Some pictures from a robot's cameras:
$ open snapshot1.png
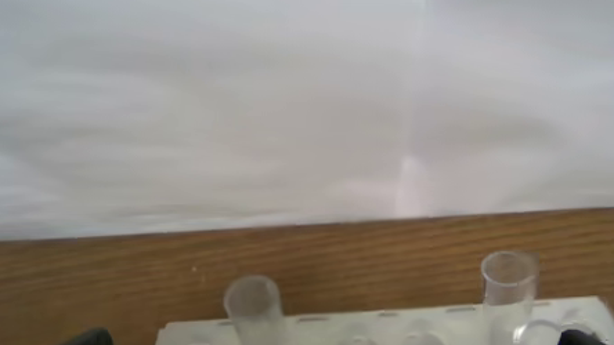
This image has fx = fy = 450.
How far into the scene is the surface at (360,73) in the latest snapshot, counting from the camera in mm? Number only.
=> 270
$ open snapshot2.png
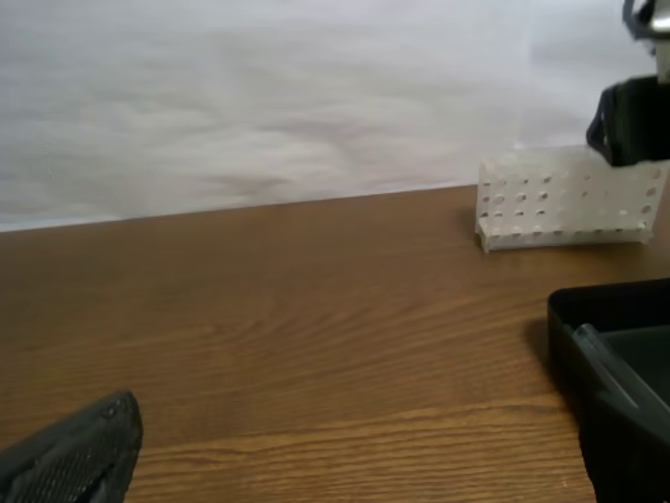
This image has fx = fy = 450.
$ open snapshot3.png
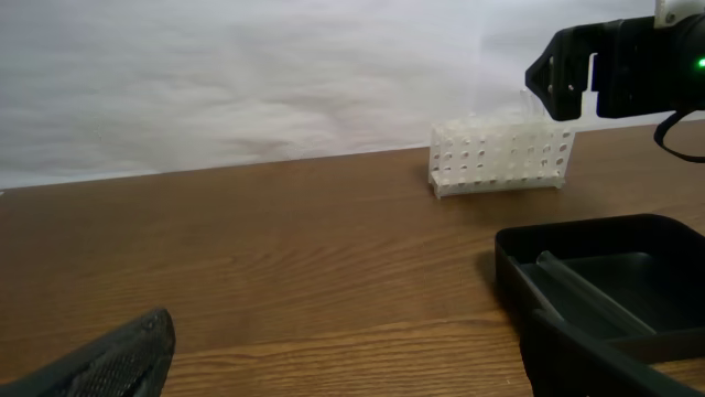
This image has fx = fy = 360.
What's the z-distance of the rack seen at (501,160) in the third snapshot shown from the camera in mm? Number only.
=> 466
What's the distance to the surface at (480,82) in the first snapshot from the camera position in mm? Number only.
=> 276
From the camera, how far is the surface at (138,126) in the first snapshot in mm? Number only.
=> 288
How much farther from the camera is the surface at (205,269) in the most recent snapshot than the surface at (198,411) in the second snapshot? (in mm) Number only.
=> 65
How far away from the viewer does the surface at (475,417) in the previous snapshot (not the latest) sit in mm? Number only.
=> 298
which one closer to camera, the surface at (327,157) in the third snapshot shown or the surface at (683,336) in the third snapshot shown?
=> surface at (683,336) in the third snapshot shown
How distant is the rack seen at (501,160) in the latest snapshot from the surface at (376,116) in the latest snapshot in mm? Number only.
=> 231
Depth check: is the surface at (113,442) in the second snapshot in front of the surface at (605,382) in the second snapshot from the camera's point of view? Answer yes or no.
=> yes
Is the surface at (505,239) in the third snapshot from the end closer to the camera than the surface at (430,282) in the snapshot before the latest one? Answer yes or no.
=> yes
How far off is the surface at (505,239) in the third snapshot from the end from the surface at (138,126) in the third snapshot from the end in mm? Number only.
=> 268
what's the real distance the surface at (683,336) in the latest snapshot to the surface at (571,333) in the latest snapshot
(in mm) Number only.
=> 259
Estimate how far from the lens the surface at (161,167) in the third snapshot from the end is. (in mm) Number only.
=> 310
